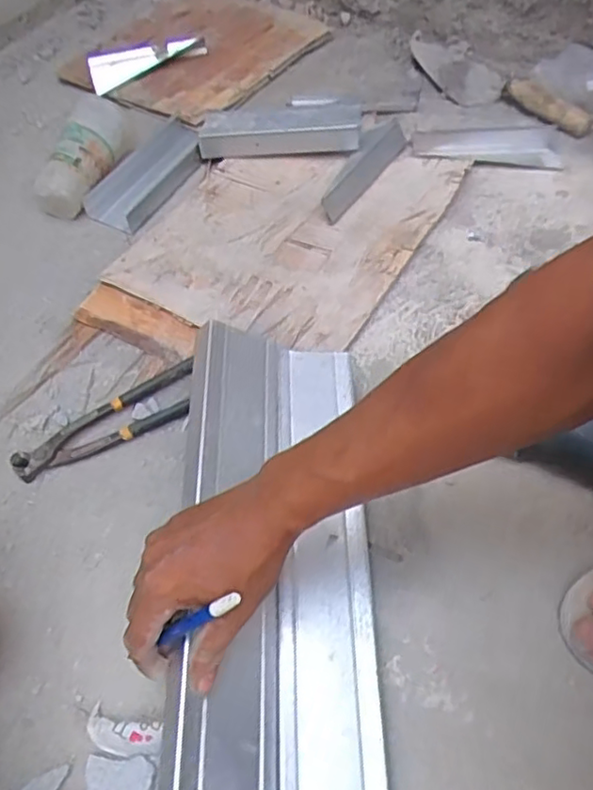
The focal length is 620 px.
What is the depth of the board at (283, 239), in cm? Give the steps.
Edges: (101, 278), (467, 163)
True span ≈ 48.0 cm
Apparent span = √((467 − 101)² + (278 − 163)²) = 384 px
Distance from the camera = focal length × true span / apparent span = 620 × 48.0 / 384 = 77.5 cm
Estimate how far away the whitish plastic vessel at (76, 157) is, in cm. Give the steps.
Edges: (113, 102), (53, 217)
True span ≈ 17.3 cm
Apparent span = √((113 − 53)² + (217 − 102)²) = 130 px
Distance from the camera = focal length × true span / apparent span = 620 × 17.3 / 130 = 82.5 cm
